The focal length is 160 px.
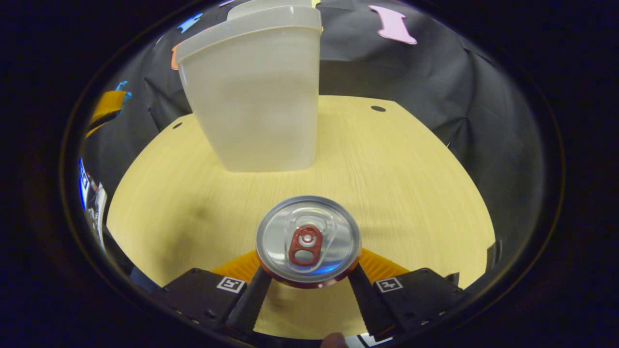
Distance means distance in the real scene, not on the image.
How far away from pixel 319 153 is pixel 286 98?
0.144 metres

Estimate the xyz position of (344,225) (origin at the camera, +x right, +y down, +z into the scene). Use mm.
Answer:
(24, 37, 101)

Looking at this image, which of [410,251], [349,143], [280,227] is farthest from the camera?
[349,143]

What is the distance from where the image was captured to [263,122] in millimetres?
181

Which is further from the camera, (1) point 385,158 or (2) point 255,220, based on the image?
(1) point 385,158

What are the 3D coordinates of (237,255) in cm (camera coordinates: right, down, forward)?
(-9.4, 11.0, 15.7)

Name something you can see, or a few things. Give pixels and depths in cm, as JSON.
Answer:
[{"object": "pop can", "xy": [308, 239], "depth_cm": 9.5}, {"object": "bin", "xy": [256, 91], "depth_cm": 14.3}]

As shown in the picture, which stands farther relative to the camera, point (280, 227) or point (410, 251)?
point (410, 251)

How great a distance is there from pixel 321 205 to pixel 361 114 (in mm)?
398

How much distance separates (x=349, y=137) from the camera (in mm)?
316

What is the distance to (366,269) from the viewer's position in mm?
88

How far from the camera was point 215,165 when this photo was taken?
27.0cm

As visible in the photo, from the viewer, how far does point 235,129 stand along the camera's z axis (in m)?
0.185

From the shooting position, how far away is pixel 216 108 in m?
0.153

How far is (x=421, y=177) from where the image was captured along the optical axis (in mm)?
230

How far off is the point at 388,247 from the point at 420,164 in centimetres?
20.3

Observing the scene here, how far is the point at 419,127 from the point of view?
0.360 metres

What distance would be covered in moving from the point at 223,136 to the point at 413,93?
68.9 cm
